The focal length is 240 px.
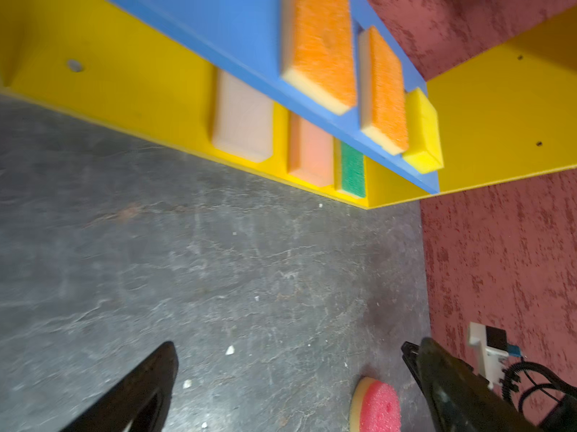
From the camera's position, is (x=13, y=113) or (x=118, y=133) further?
(x=118, y=133)

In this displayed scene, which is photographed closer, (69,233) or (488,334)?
(69,233)

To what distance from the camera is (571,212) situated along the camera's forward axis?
0.526 m

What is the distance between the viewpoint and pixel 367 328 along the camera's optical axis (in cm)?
45.2

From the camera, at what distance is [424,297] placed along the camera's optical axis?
642 millimetres

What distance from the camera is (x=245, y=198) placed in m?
0.315

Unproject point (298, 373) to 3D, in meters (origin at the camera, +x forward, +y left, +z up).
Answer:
(0.330, -0.014, -0.199)

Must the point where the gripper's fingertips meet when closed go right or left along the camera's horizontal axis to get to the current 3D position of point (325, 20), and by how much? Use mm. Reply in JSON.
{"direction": "right", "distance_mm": 26}

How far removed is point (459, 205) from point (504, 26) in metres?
0.416

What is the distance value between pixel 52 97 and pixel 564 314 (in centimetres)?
89.5

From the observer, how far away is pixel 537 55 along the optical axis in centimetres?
32.5

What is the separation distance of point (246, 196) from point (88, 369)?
0.679ft

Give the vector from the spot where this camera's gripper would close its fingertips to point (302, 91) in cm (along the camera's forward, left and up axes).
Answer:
(9.5, -0.8, 14.1)

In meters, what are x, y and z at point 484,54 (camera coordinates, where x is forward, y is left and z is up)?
(0.375, -0.313, 0.242)

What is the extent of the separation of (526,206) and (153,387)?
2.689 ft

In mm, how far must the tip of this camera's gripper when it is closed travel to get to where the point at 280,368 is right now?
256

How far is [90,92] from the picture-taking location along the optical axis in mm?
214

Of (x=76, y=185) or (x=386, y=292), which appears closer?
(x=76, y=185)

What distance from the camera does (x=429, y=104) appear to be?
0.328 m

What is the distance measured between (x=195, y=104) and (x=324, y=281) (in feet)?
0.963

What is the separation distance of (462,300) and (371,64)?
67.1 cm

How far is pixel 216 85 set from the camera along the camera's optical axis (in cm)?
29.1

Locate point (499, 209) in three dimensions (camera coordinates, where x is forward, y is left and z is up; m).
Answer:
(0.625, -0.563, 0.017)

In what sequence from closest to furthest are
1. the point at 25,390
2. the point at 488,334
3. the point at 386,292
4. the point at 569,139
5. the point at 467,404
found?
the point at 467,404 < the point at 25,390 < the point at 569,139 < the point at 488,334 < the point at 386,292

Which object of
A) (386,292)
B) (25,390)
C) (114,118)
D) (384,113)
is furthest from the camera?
(386,292)

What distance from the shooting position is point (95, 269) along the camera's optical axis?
0.208m

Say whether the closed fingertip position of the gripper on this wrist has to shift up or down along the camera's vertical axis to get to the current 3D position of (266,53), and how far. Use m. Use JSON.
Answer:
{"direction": "up", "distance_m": 0.158}
